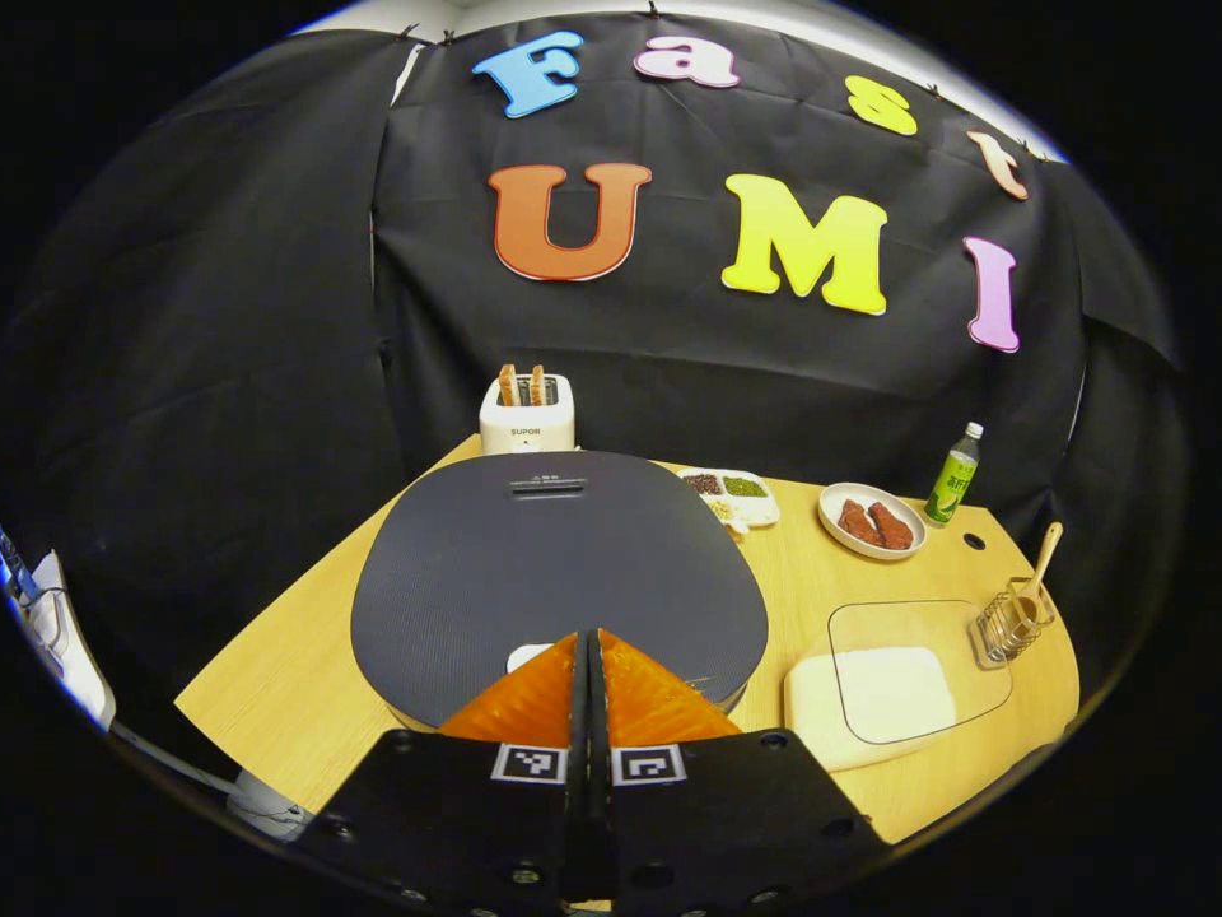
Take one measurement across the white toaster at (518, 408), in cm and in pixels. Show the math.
Physical size ≈ 12.7 cm
Edge pixels: (480, 410), (575, 406)
Size in the image = √((575 - 480)² + (410 - 406)²) = 95 px
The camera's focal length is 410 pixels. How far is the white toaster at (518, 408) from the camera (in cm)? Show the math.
Depth = focal length × physical size / size in the image = 410 × 12.7 / 95 = 54.8 cm
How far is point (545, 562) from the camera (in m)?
0.189
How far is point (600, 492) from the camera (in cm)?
24.8
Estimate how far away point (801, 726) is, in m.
0.223
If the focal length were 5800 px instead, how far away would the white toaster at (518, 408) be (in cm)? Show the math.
Depth = focal length × physical size / size in the image = 5800 × 12.7 / 95 = 775.4 cm
